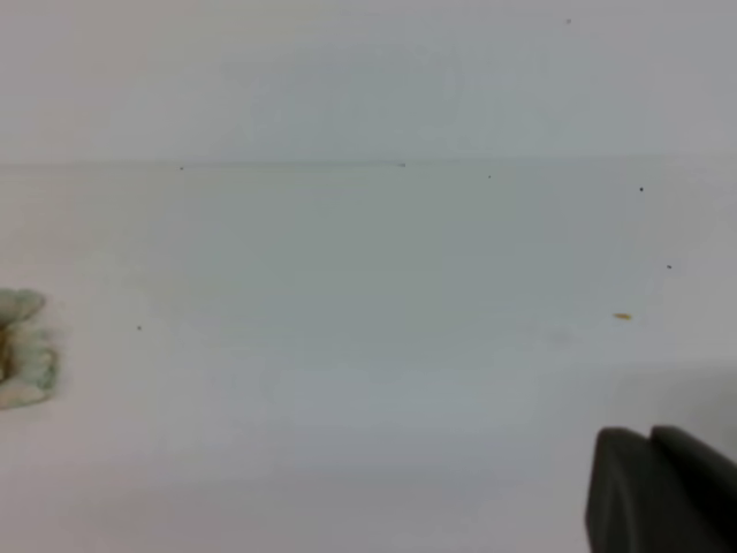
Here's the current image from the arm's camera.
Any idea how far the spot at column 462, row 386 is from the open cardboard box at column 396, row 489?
There isn't an open cardboard box in this view.
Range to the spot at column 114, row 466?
The range from the camera to the spot at column 114, row 466 is 329 mm.
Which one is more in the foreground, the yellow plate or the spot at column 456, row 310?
I can't see the yellow plate here.
